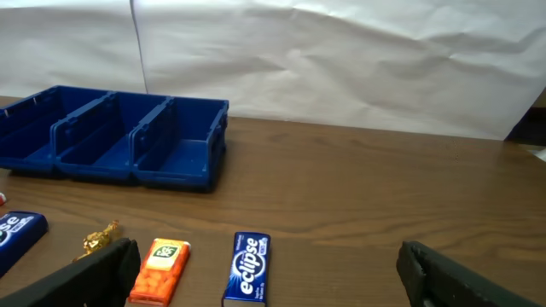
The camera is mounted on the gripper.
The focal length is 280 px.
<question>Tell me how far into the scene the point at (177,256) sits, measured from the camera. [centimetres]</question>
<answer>About 27.2 cm</answer>
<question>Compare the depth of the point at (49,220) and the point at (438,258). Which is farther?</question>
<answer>The point at (49,220)</answer>
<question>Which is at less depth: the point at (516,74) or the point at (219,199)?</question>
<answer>The point at (219,199)</answer>
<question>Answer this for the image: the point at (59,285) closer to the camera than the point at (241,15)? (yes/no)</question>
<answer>Yes</answer>
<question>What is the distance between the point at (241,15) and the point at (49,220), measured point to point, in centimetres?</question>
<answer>About 42.4 cm</answer>
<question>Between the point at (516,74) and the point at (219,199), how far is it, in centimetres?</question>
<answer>About 61.4 cm</answer>
